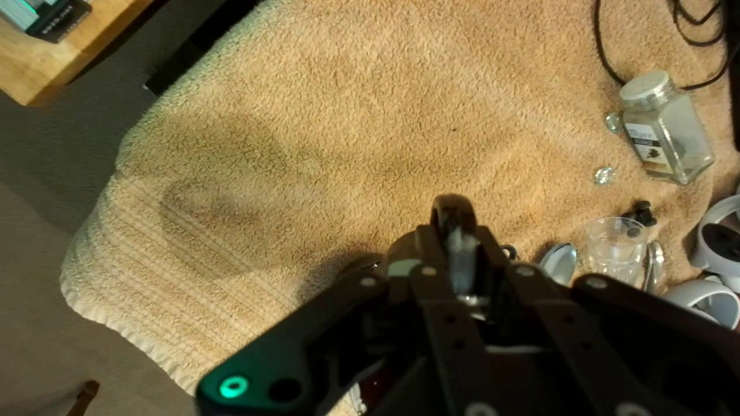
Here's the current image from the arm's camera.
Query: what is distance of the point at [415, 67] to the camera
Result: 33.9 cm
Query: Looking at this photo, would you say the point at [584, 123] is nearer to the camera than the point at [38, 351]? Return a boolean.
Result: true
Query: From the camera's point of view, which is nearer: the point at [459, 151] or the point at [237, 61]?
Result: the point at [237, 61]
Query: Which of the point at [417, 111] and the point at [478, 353] is at the greater distance from the camera?
Result: the point at [417, 111]
